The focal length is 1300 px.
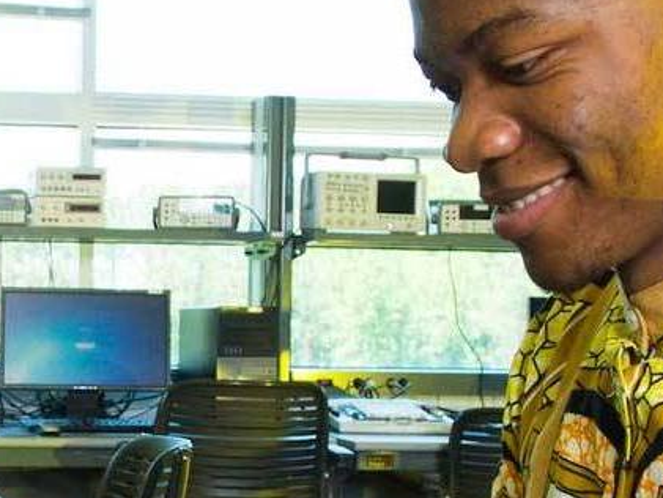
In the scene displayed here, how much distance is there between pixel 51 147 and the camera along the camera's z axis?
489 cm

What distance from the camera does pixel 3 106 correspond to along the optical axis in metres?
4.76

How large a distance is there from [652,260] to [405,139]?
4.34 m

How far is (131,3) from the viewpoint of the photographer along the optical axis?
488 centimetres

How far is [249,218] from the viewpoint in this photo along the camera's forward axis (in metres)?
4.83

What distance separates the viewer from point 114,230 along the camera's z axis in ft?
14.2

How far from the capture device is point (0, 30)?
4770mm

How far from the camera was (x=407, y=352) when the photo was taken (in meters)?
5.06

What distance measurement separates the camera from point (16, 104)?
15.7 ft

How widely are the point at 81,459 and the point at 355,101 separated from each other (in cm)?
182

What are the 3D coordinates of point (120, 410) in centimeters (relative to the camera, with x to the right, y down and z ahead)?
(-74, 57, 457)

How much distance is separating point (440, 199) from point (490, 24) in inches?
159

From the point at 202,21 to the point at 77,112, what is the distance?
58 centimetres

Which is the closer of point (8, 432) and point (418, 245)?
point (8, 432)

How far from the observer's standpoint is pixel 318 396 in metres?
3.95

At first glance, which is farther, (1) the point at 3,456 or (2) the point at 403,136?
(2) the point at 403,136

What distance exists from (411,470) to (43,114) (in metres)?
1.92

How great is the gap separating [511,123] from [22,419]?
385 centimetres

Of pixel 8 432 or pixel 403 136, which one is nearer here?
pixel 8 432

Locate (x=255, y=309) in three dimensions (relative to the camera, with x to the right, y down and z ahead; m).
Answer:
(-0.26, 0.20, 4.38)

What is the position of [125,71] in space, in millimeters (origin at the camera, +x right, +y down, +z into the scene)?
(-784, -673, 4887)
